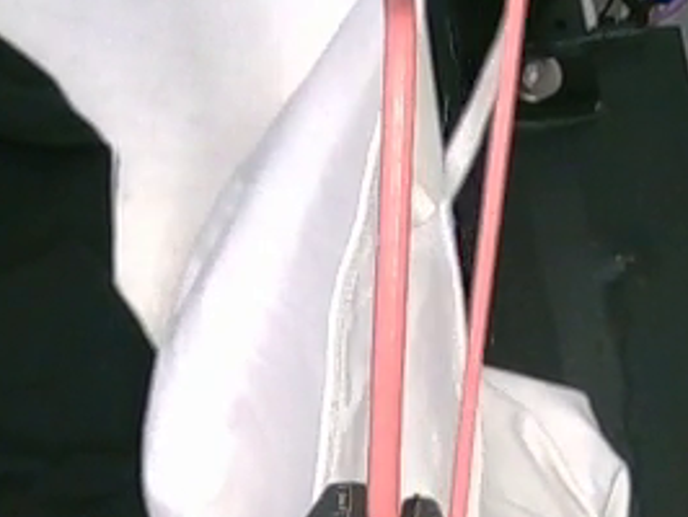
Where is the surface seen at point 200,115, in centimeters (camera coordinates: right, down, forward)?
(-6.6, -6.6, 49.6)

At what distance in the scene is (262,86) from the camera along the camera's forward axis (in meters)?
0.506

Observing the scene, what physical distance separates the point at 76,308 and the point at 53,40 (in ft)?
0.479

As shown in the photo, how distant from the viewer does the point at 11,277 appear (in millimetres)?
435

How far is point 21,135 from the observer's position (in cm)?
46.0

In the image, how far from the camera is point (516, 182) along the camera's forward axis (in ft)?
1.619

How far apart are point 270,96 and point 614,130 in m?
0.169

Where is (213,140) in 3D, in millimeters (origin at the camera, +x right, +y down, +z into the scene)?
(-60, -53, 490)

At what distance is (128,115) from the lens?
493 mm

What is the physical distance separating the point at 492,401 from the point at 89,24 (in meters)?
0.271

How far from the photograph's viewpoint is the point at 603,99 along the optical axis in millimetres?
517

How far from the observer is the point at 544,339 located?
0.457 m

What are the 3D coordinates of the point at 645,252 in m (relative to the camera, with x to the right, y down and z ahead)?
(0.143, -0.003, 0.480)

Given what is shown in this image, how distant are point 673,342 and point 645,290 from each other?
0.028 m

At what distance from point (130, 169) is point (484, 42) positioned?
179 millimetres

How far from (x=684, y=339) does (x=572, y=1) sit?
0.617ft

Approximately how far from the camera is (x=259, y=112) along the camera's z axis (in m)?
0.499

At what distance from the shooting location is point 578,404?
42.9 cm
